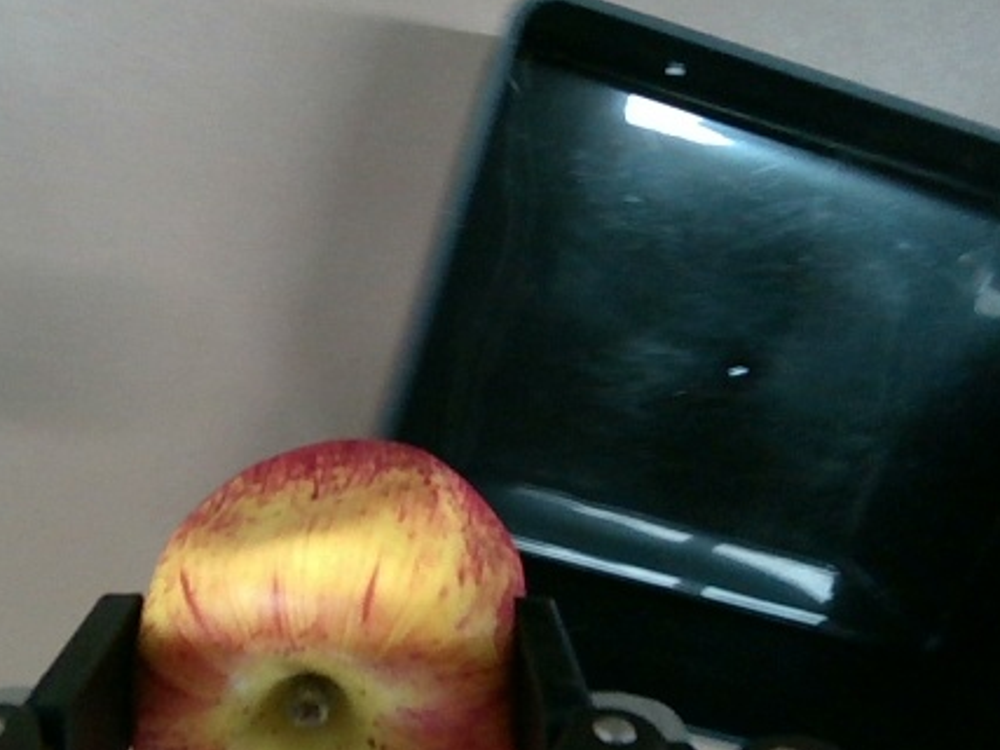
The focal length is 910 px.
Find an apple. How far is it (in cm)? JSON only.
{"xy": [326, 643], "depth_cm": 13.2}
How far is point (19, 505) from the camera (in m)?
0.426
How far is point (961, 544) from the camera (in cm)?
43.1
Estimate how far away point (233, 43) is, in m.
0.374
